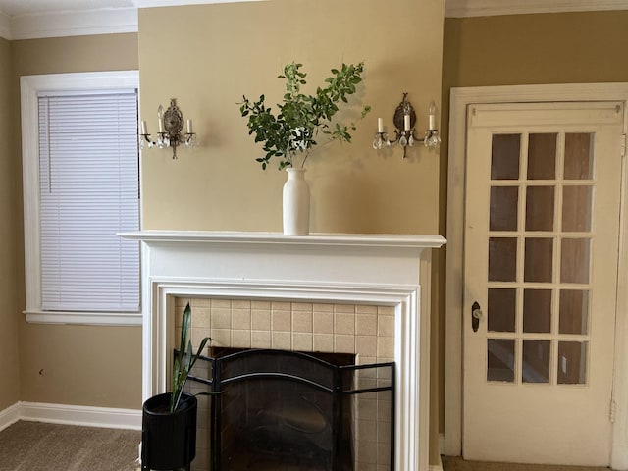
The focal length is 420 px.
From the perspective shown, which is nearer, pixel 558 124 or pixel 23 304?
pixel 558 124

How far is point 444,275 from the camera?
2.36 m

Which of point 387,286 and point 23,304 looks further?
point 23,304

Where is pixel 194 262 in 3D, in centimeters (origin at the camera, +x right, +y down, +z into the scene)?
(-59, 13, 206)

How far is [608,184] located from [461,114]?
872 millimetres

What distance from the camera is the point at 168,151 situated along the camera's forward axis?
84.4 inches

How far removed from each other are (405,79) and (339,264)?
0.93 metres

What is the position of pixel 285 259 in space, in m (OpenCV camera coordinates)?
(-0.14, 0.11, 1.98)

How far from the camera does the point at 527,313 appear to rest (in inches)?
91.7

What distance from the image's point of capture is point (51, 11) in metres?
2.48

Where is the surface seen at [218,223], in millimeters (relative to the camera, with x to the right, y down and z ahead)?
(-488, -63, 2117)

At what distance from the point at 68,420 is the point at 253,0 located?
276 cm

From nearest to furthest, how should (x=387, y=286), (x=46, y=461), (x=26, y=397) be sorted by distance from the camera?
(x=387, y=286), (x=46, y=461), (x=26, y=397)

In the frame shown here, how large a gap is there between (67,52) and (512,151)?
107 inches

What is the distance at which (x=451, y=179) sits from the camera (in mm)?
2303

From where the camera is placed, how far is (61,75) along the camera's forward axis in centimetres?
257

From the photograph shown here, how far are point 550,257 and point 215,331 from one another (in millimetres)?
1858

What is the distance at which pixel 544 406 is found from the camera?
2.32 metres

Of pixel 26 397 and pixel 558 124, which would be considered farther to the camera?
pixel 26 397

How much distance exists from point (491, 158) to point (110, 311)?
2.47 meters

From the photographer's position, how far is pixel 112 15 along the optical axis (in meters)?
2.47

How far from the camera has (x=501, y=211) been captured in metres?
2.31

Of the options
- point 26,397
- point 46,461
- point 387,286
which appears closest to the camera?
point 387,286
